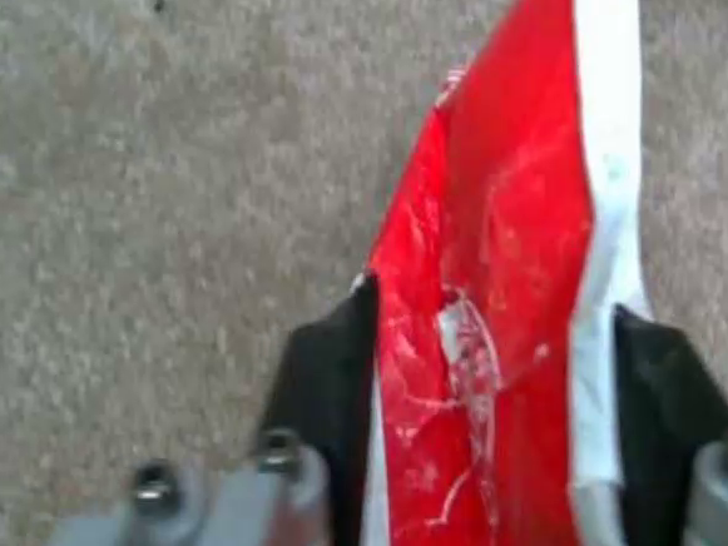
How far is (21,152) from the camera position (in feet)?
0.55

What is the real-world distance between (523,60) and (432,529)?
0.07 meters

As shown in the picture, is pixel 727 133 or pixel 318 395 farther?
pixel 727 133

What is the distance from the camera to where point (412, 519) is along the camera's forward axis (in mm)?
119

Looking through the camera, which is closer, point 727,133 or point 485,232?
point 485,232

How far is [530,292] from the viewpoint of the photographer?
0.347 feet

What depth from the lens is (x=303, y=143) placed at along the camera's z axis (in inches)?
7.02

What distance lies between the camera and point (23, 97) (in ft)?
0.57

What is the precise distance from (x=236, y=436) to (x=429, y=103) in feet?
0.30

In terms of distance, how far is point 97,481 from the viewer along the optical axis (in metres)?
0.15

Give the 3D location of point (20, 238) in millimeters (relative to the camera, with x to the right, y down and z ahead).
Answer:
(-86, -6, 163)

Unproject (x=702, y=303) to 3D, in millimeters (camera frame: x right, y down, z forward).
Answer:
(105, 7, 179)

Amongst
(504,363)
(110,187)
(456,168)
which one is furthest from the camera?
(110,187)

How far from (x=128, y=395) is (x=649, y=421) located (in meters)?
0.12

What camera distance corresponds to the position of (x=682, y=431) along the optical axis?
3.11 inches

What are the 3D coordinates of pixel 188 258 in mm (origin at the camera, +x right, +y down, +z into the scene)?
(-46, -2, 166)

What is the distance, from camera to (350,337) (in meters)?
0.10

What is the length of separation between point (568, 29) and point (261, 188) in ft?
0.30

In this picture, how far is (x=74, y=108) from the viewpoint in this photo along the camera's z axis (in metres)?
0.17

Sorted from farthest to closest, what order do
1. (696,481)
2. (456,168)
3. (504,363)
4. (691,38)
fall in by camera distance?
1. (691,38)
2. (456,168)
3. (504,363)
4. (696,481)

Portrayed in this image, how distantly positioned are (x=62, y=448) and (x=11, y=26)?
0.09m

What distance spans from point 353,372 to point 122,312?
0.09 meters

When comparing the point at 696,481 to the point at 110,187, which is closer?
the point at 696,481
